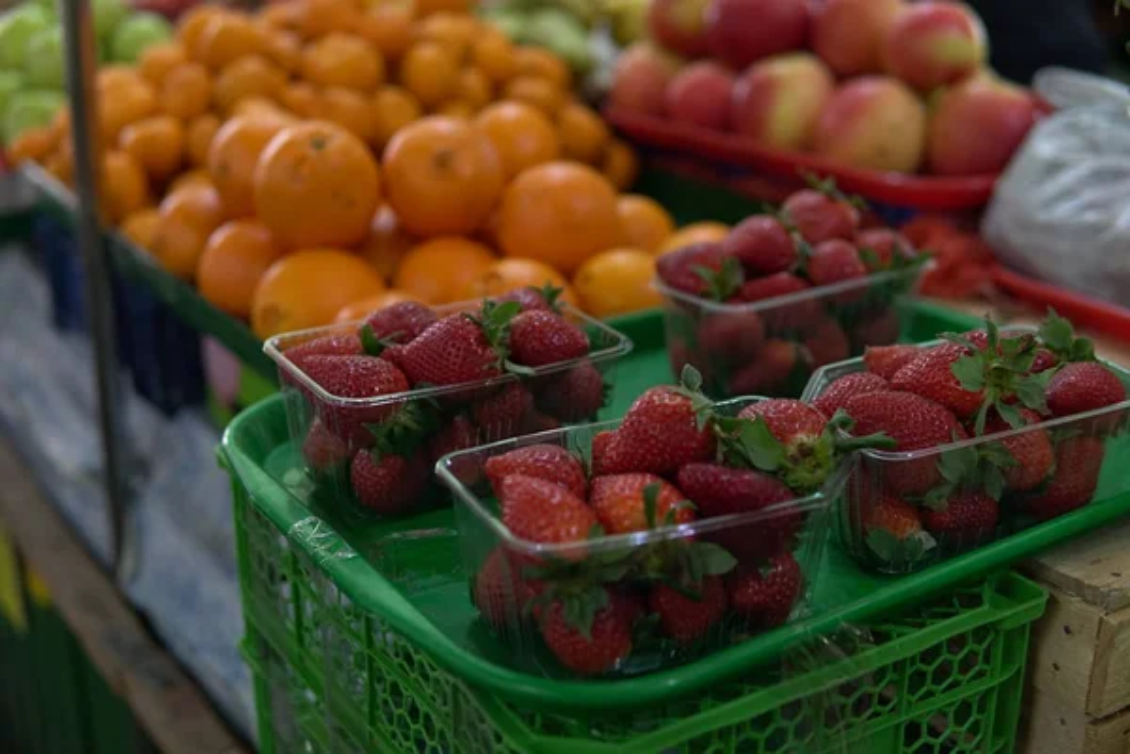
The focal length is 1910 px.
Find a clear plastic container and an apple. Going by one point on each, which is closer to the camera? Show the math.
Clear plastic container: at (633, 553), depth ≈ 70.7 cm
Apple: at (978, 127), depth ≈ 128.2 cm
Compare the depths: 70.7 < 128.2
Closer: clear plastic container
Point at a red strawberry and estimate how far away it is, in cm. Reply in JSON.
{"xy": [539, 468], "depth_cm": 75.5}
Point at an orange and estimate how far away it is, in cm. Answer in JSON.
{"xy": [309, 291], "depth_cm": 113.5}
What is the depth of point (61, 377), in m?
1.766
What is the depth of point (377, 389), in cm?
84.5
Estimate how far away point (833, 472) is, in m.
0.757
